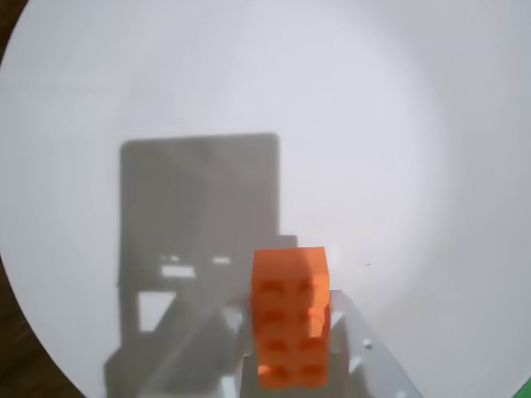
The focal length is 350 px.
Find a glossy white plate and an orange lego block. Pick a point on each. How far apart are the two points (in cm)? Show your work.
Glossy white plate: at (403, 49), depth ≈ 11.6 cm
Orange lego block: at (290, 305), depth ≈ 10.1 cm
Difference across the image ≈ 8.7 cm
Depth difference = 11.6 − 10.1 = 1.5 cm
Straight-line distance = √(difference across the image² + depth difference²) = √(8.7² + 1.5²) = 8.8 cm
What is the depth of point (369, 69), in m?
0.120
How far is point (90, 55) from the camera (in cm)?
14.2
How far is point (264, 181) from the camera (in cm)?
13.1
